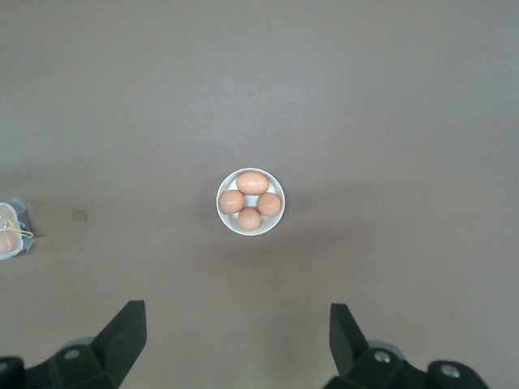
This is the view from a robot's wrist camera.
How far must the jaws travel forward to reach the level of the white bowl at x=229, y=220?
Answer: The white bowl at x=229, y=220 lies ahead of the gripper tips, along the gripper axis, by 396 mm.
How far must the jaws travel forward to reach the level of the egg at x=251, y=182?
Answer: The egg at x=251, y=182 lies ahead of the gripper tips, along the gripper axis, by 389 mm.
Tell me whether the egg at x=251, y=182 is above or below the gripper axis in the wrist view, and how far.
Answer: In the gripper frame, the vertical correction needed to align with the egg at x=251, y=182 is 38 mm up.
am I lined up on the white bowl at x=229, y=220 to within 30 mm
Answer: no
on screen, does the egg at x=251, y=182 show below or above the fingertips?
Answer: The egg at x=251, y=182 appears above the fingertips in the 2D image.
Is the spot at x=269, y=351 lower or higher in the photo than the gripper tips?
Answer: The spot at x=269, y=351 is lower in the photo.
